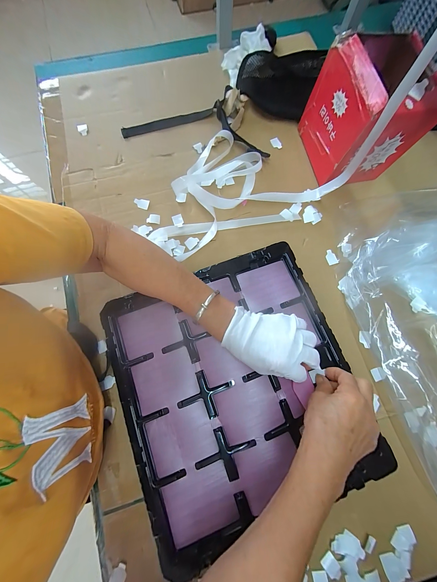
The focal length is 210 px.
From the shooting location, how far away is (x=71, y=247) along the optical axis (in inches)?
8.90

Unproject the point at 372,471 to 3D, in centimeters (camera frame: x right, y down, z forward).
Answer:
(20.8, 24.0, 29.3)

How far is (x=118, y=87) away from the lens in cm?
44.7

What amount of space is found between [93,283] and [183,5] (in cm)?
253.8

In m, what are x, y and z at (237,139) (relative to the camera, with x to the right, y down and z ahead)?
(0.038, -0.302, 0.411)

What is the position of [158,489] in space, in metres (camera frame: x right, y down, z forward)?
(-0.078, 0.261, 0.296)

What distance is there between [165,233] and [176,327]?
0.546ft

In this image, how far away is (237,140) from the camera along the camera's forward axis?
411 millimetres

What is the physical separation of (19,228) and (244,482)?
390 millimetres

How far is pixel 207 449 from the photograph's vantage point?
313 millimetres

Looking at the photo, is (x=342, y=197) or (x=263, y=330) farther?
(x=342, y=197)

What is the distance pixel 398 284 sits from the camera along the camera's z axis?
1.153ft

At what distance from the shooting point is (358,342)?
34.2cm

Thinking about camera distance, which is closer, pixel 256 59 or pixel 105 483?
pixel 105 483

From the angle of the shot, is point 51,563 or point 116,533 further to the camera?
point 116,533

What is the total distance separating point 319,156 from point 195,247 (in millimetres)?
281

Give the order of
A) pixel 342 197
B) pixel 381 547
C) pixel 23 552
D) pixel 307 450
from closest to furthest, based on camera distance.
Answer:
pixel 23 552 < pixel 307 450 < pixel 381 547 < pixel 342 197

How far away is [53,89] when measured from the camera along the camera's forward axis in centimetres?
44.2

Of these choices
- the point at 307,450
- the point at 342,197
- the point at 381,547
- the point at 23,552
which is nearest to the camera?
the point at 23,552

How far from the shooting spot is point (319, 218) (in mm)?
392

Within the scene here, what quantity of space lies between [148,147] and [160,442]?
20.45 inches

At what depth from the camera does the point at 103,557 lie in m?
0.289

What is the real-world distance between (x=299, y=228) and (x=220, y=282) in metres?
0.182
